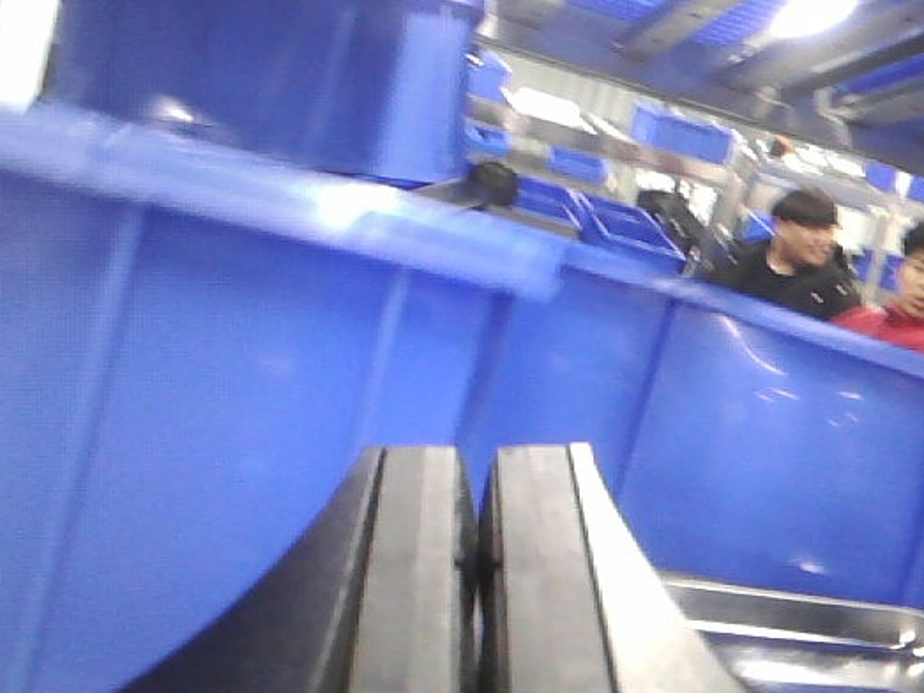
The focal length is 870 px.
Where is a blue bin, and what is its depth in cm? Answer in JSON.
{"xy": [329, 66], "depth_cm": 74.3}
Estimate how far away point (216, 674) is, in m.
0.066
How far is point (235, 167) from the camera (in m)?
0.239
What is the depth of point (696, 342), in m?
0.542
